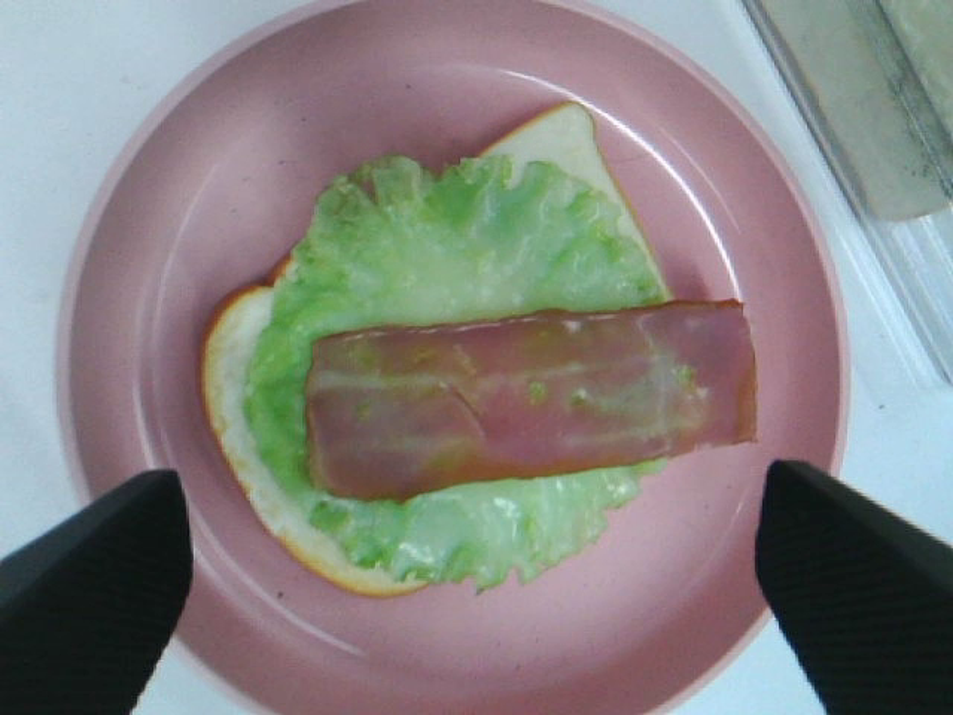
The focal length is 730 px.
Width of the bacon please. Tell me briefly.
Width-wise, the bacon comes in at 4.3 centimetres.

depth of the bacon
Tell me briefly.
The z-distance from the camera to the bacon is 19.3 centimetres.

